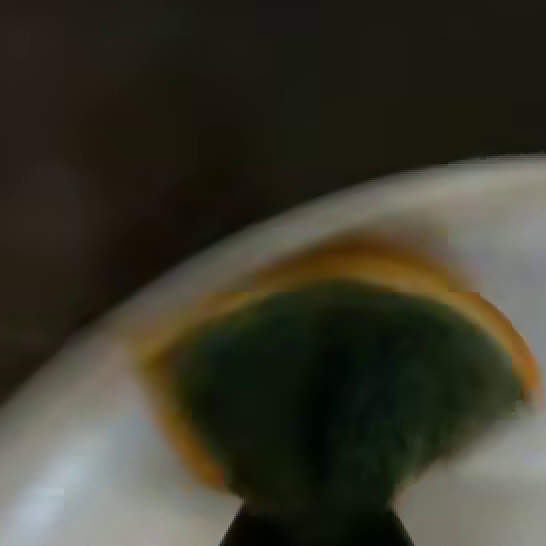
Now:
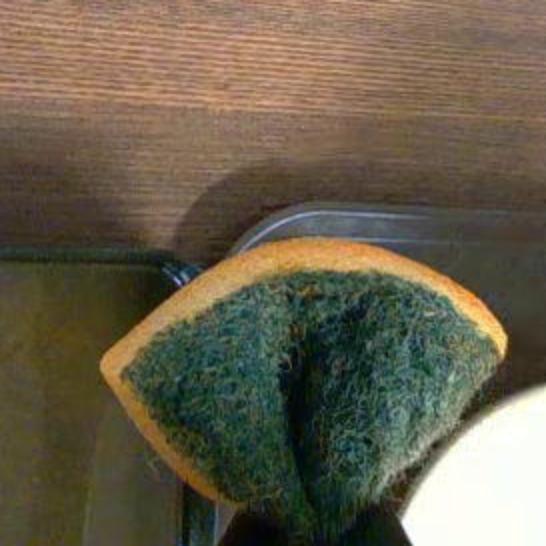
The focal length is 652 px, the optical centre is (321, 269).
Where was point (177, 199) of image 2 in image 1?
out of view
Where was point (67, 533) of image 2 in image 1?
out of view
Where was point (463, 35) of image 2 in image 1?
out of view
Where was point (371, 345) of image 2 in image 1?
moved
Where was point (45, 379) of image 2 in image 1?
out of view
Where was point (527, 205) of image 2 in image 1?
out of view
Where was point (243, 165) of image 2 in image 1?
out of view
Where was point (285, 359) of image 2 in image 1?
moved
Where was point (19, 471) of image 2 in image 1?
out of view
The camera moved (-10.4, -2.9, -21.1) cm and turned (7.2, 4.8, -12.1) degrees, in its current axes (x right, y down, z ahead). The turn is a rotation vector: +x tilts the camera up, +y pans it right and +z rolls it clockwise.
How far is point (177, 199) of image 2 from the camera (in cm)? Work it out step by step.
In image 1: out of view, so can't triangulate
Estimated depth ≈ 25.3 cm
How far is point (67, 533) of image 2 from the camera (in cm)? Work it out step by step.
In image 1: out of view, so can't triangulate
Estimated depth ≈ 24.8 cm
